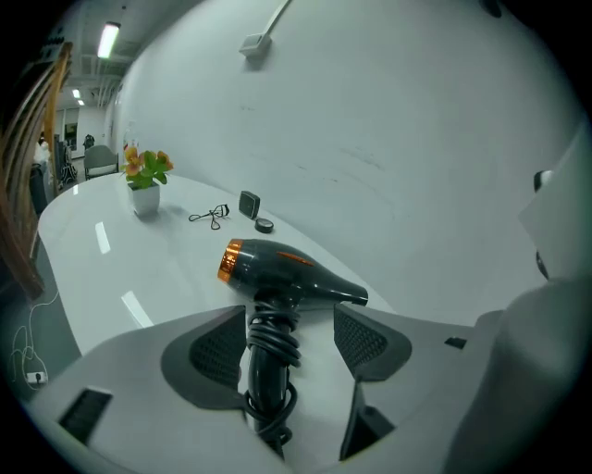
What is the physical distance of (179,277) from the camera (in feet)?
0.562

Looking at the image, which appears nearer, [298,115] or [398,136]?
[398,136]

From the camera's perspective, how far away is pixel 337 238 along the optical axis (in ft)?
1.385

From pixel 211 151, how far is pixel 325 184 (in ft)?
1.560

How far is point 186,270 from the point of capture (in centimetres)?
18.5

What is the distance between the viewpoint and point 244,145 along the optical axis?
41.2 centimetres

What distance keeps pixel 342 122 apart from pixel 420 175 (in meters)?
0.248

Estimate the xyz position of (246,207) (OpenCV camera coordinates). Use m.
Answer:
(-0.139, -0.084, 0.379)

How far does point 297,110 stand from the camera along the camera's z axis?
0.320 meters

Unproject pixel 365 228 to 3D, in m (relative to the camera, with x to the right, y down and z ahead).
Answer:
(0.204, -0.026, 0.380)

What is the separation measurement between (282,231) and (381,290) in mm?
393

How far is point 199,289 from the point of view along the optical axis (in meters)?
0.172

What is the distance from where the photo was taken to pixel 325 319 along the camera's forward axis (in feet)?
0.654

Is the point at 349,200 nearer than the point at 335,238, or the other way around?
the point at 349,200

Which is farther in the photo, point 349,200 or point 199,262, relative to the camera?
point 349,200

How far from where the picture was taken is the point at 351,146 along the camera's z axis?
31.6 centimetres

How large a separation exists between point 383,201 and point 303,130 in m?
0.296
